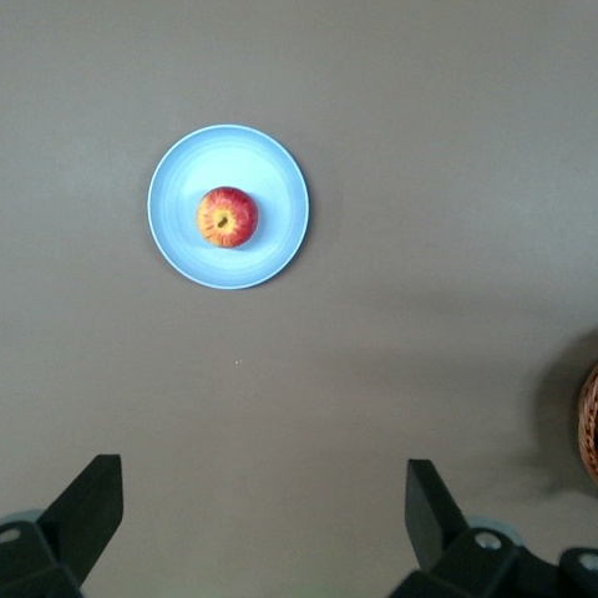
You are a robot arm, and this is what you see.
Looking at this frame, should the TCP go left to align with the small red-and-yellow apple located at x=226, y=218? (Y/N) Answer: Y
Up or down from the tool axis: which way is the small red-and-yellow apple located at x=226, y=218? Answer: Up.
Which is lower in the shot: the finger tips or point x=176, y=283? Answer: The finger tips.
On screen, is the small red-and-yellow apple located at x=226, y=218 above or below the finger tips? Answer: Above.
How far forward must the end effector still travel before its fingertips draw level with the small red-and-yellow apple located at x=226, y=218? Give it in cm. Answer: 40.3 cm.
